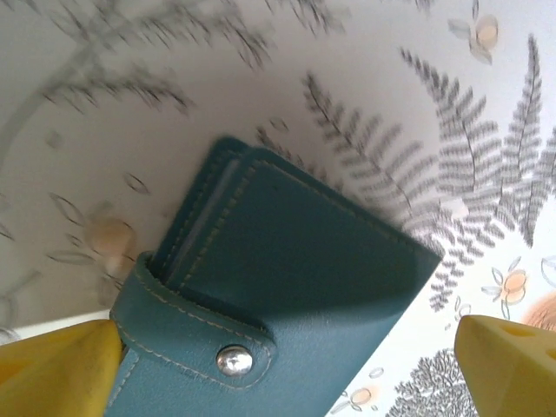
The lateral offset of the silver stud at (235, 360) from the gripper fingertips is 1.4 centimetres to the left.
